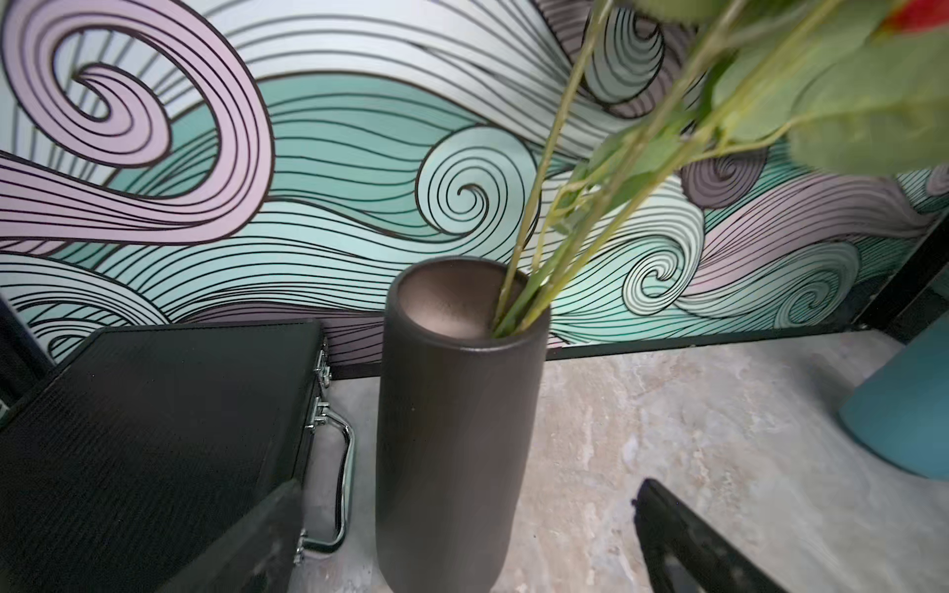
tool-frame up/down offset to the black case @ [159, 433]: 107 millimetres down
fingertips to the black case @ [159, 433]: 282 millimetres
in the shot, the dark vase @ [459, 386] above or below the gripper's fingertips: above
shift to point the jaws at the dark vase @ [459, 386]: 3 millimetres left, then 0 millimetres up
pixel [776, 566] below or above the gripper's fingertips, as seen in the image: below
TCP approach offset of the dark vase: 42 millimetres
